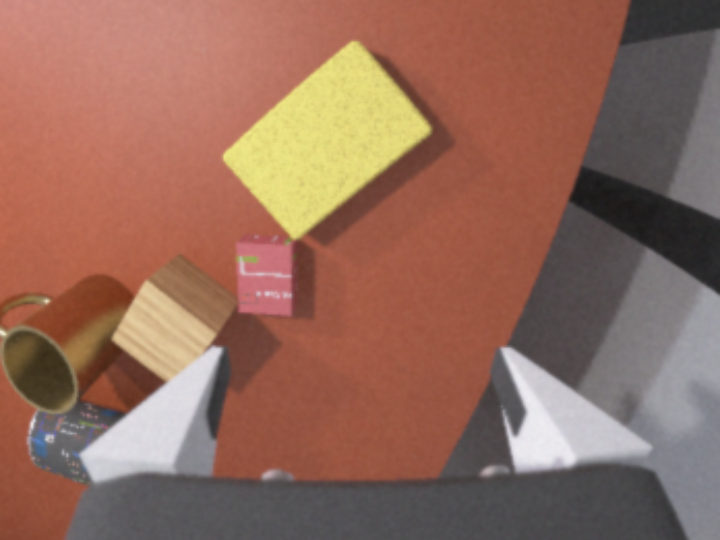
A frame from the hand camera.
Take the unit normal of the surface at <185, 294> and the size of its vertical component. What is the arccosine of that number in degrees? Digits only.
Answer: 89
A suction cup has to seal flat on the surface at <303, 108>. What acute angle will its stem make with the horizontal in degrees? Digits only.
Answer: 90
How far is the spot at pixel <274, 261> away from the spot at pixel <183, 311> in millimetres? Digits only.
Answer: 69
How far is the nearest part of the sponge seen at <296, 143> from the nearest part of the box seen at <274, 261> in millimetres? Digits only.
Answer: 6
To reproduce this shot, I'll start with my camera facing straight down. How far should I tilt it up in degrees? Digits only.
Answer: 19
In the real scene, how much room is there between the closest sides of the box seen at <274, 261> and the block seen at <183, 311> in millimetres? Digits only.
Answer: 5
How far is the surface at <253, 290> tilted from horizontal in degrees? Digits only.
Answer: 0
